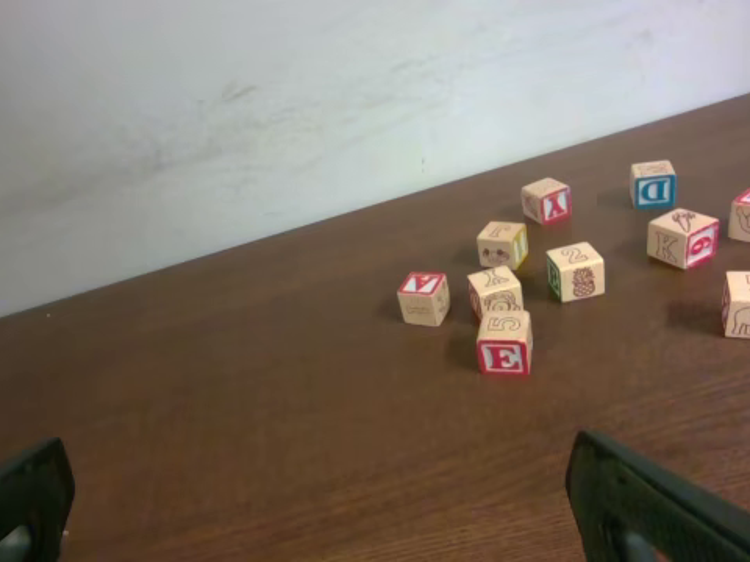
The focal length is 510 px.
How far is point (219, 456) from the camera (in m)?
0.343
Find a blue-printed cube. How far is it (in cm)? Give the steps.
Position in the image: (653, 174)
Edge pixels: (653, 163), (653, 208)
Span in the image = 208 - 163 = 45 px
Physical span ~ 4.0 cm
Depth = focal length * physical span / span in the image = 510 * 4.0 / 45 = 45.3 cm
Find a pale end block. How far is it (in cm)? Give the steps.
Position in the image: (424, 291)
Edge pixels: (423, 272), (423, 323)
Span in the image = 323 - 272 = 51 px
Physical span ~ 4.1 cm
Depth = focal length * physical span / span in the image = 510 * 4.1 / 51 = 41.0 cm
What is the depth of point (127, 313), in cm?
57.1
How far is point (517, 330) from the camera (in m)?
0.319
